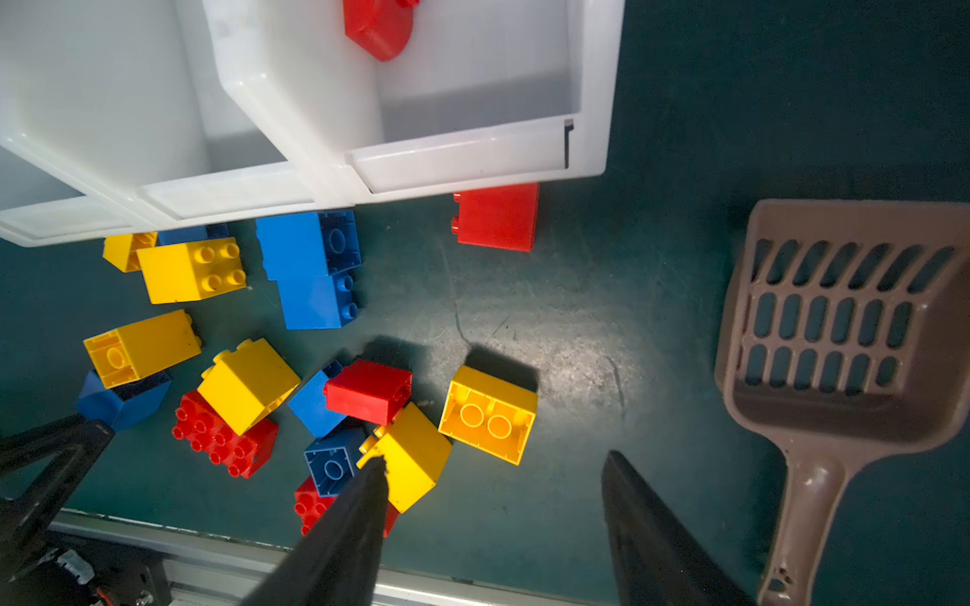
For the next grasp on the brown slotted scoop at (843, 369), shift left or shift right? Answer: right
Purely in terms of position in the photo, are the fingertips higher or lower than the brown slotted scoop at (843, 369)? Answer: lower
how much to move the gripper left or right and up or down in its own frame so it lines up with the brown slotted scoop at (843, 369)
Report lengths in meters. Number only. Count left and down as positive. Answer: [-0.172, +0.021]
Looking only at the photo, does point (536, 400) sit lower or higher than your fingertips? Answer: higher
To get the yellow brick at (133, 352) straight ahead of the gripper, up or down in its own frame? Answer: down
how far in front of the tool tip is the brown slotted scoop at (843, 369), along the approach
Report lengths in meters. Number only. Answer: 0.064
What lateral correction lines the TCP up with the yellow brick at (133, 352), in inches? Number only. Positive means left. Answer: +8.5
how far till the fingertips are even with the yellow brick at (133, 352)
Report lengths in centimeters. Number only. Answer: 11.0
